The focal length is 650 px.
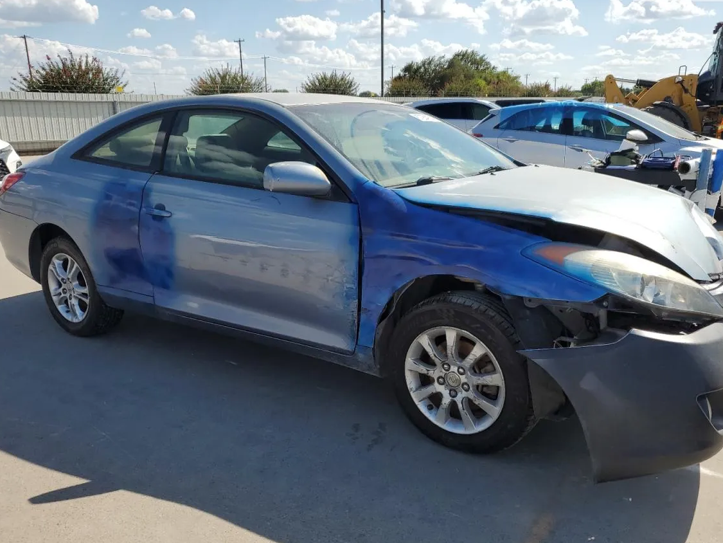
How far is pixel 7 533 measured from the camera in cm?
257

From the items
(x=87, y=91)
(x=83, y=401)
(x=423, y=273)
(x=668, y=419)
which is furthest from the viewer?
(x=87, y=91)

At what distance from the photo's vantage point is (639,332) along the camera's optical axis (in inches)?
97.0

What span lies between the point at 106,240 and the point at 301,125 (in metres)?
1.59

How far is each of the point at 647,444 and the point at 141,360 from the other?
3.09m

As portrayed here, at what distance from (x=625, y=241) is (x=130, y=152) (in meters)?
3.03

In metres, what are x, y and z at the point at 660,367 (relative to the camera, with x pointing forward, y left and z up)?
(2.41, -1.12, -0.36)

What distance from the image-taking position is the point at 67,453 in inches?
123

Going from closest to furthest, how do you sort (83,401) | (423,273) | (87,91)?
(423,273), (83,401), (87,91)

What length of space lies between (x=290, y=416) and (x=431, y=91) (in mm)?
46316

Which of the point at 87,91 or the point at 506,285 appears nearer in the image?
the point at 506,285

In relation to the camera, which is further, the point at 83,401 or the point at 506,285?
the point at 83,401

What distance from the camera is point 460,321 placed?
9.37ft

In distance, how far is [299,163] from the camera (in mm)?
3231

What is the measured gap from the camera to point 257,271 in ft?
11.4

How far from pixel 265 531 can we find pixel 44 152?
19300 millimetres

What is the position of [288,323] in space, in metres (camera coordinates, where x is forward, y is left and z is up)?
(3.46, 0.39, -0.27)

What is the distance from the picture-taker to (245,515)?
2646mm

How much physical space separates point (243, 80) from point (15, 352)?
81.1ft

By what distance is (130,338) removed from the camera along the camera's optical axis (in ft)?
15.2

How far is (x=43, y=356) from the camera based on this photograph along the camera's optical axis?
433cm

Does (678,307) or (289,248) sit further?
(289,248)

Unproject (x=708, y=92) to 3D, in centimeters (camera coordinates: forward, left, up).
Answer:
(1451, -779, 400)
